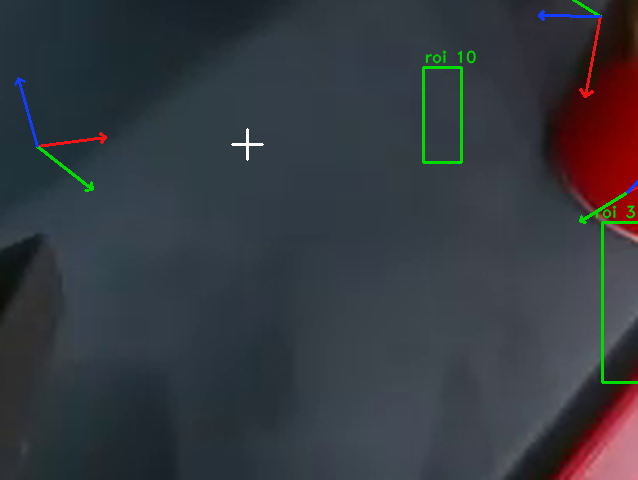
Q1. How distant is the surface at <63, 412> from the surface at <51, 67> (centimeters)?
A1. 10.1

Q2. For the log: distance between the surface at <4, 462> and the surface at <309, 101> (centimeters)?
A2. 18.9

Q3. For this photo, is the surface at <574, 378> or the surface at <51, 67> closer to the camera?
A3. surface at <574, 378>

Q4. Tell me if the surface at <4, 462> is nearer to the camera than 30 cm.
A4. yep

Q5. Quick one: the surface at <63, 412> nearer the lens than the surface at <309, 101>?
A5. yep

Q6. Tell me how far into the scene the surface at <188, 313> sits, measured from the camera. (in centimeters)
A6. 25.0

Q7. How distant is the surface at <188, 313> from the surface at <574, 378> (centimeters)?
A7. 9.5

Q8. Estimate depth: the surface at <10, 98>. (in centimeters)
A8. 28.0

